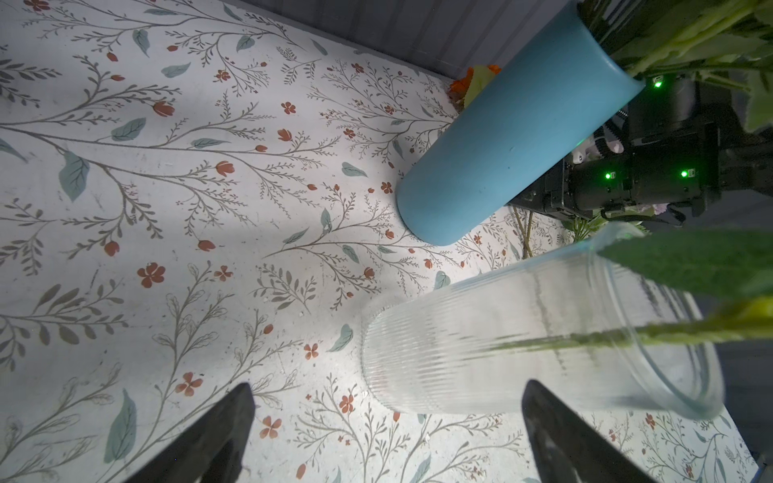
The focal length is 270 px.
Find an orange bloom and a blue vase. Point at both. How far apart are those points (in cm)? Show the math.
Orange bloom: pixel (189, 384), depth ≈ 18.5 cm
Blue vase: pixel (562, 87), depth ≈ 17.3 cm
Offset in the image plane ≈ 30.7 cm
Depth offset = 18.5 − 17.3 = 1.2 cm
Distance = √(offset in the image plane² + depth offset²) = √(30.7² + 1.2²) = 30.7 cm
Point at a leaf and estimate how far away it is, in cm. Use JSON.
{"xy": [122, 435], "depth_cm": 16.3}
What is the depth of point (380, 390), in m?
0.22
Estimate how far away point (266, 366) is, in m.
0.21
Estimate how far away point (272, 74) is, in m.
0.32
